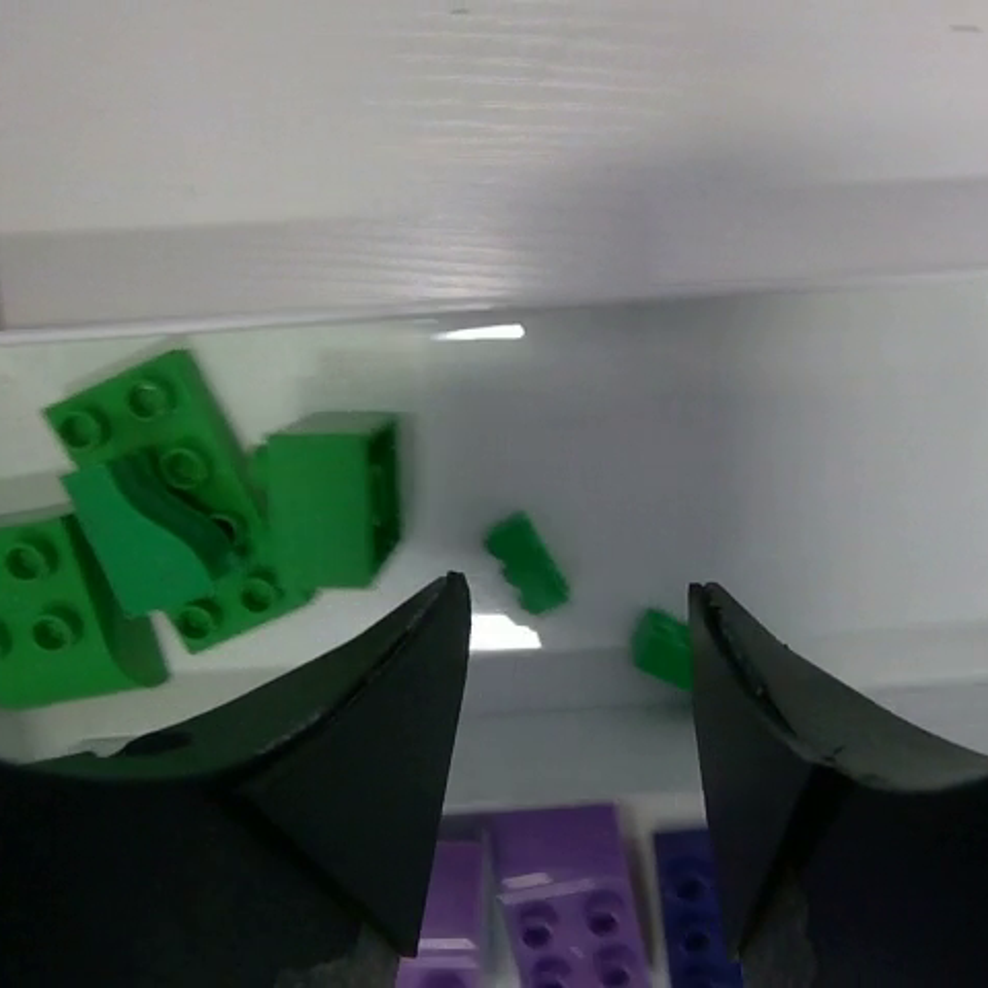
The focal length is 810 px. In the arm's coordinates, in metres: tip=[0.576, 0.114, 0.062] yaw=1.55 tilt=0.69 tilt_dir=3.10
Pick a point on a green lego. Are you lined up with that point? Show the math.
Green lego: at (42, 632)
Where the gripper would land, going straight down: (581, 538)
Gap right in the image: about -0.118 m
Gap up in the image: about -0.017 m
Image right, in the arm's axes = (cos(yaw), sin(yaw)) = (cos(1.55), sin(1.55)) = (0.021, 1.000)
Image up, in the arm's axes = (-sin(yaw), cos(yaw)) = (-1.000, 0.021)
Move = gap right * image right + gap up * image up = -0.118 * (0.021, 1.000) + (-0.017) * (-1.000, 0.021) = (0.015, -0.118) m
New position = tip + move = (0.576, 0.114) + (0.015, -0.118) = (0.591, -0.004) m
Distance to move = sqrt(0.015^2 + (-0.118)^2) = 0.119 m
Lined up (within 0.02 m)? 0.119 >= 0.02, so no
